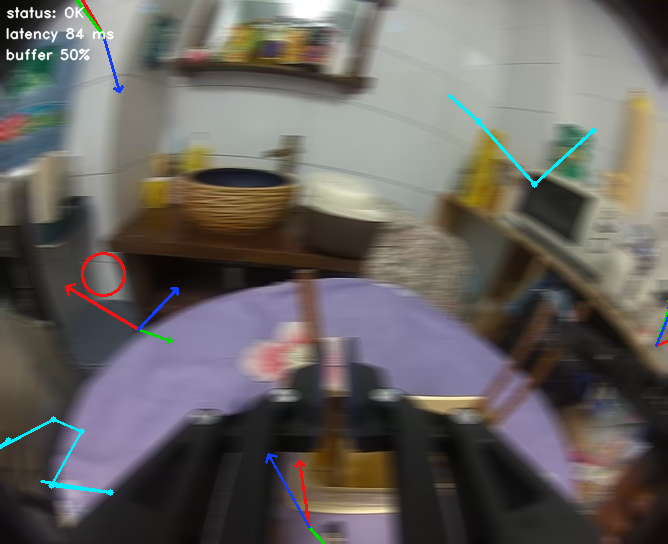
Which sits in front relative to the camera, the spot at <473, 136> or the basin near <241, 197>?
Going with the basin near <241, 197>.
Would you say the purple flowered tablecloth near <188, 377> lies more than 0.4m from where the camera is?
no
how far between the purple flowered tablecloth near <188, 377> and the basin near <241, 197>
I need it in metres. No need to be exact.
About 0.45m apart.
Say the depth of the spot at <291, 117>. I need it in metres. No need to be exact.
The depth is 0.85m.
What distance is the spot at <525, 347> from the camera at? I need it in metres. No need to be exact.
Around 0.16m.
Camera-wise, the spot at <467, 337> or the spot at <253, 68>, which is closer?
The spot at <467, 337> sits closer.
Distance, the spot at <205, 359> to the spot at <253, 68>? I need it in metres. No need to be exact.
roughly 0.95m
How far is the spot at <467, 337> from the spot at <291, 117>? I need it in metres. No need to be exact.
It's about 0.95m.
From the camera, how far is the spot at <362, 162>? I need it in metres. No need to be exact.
Looks like 1.00m.
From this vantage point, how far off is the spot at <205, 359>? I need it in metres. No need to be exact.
It's about 0.31m away.
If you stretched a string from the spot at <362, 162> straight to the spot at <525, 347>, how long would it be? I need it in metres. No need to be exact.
Best guess: 1.01m.
